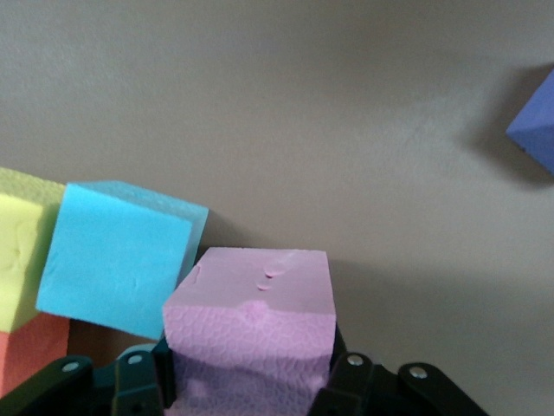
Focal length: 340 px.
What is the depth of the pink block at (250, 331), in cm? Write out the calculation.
Physical size ≈ 5.9 cm
Edge pixels: (165, 331), (334, 332)
Size in pixels = √((334 − 165)² + (332 − 331)²) = 169 px
Distance = focal length × physical size ÷ size in pixels = 340 × 5.9 ÷ 169 = 11.9 cm
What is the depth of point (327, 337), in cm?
11.6
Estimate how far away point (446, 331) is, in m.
0.24
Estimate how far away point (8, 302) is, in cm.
15.1
